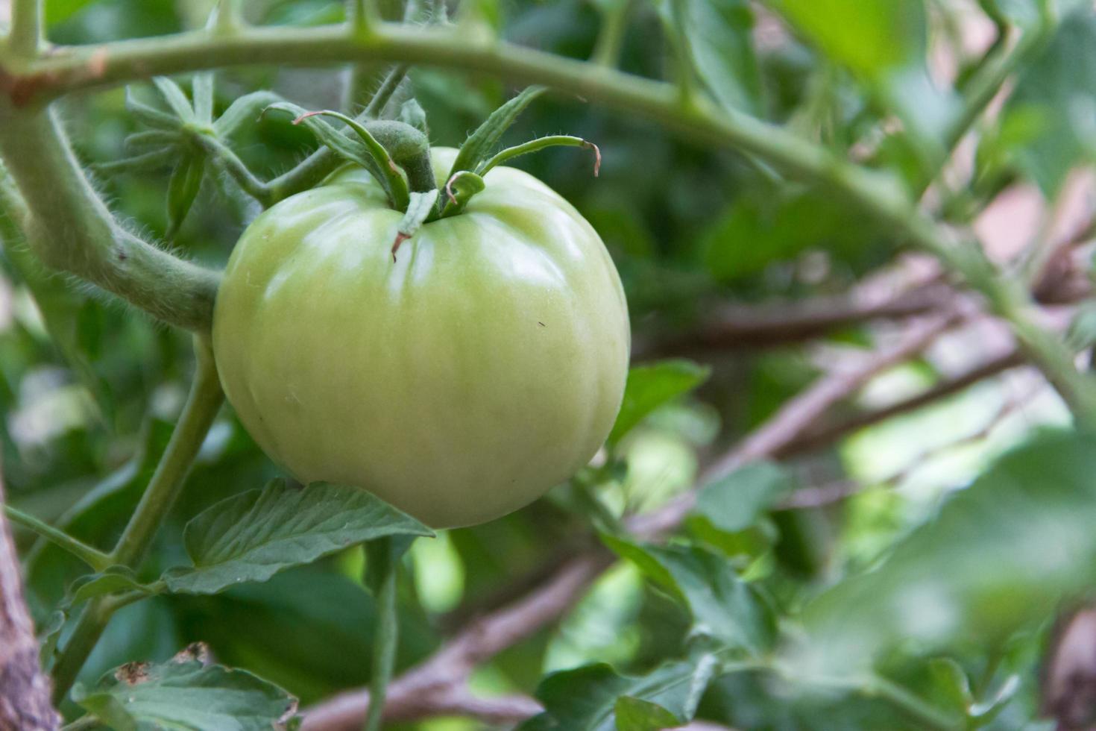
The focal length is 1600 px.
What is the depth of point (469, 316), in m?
0.278
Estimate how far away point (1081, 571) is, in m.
0.209
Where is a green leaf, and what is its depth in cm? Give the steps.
Pixel: (282, 532)
Edge pixels: (163, 576), (409, 515)
Span in the image = sqrt((409 - 163)**2 + (576 - 515)**2) = 253 px
Physical span ~ 4.5 cm
Distance from the camera = focal length * physical span / span in the image = 1600 * 4.5 / 253 = 28.5 cm
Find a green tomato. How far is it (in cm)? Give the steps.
Pixel: (426, 345)
Edge pixels: (216, 322), (627, 365)
Span in the image = sqrt((627 - 216)**2 + (365 - 322)**2) = 413 px
Physical span ~ 7.3 cm
Distance from the camera = focal length * physical span / span in the image = 1600 * 7.3 / 413 = 28.3 cm
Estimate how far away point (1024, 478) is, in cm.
21.8
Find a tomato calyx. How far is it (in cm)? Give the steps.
Pixel: (414, 159)
Edge pixels: (266, 110), (599, 162)
Span in the image = sqrt((599 - 266)**2 + (162 - 110)**2) = 337 px
Physical span ~ 6.1 cm
Distance from the camera = focal length * physical span / span in the image = 1600 * 6.1 / 337 = 29.0 cm
